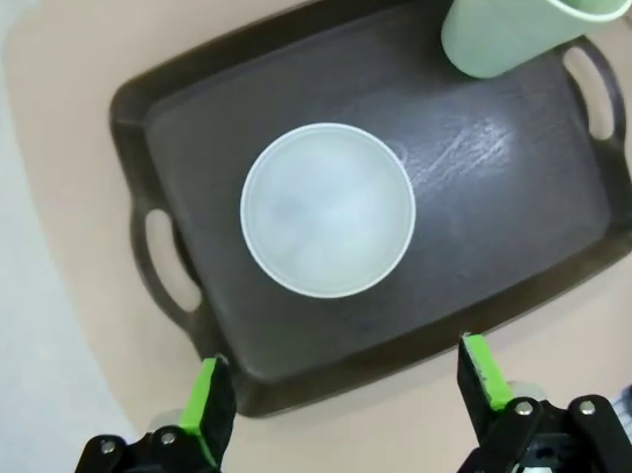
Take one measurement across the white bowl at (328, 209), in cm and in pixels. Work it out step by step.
Actual size ≈ 12.7 cm
Opposite edges: (328, 122), (328, 298)
Size in the image = 298 - 122 = 176 px
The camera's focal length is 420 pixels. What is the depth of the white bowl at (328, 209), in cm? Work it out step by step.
Distance = focal length · actual size / size in the image = 420 · 12.7 / 176 = 30.3 cm
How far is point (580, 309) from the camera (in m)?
0.361
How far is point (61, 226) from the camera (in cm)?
31.0
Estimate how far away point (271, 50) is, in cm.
32.0
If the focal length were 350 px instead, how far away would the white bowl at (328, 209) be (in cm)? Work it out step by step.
Distance = focal length · actual size / size in the image = 350 · 12.7 / 176 = 25.3 cm
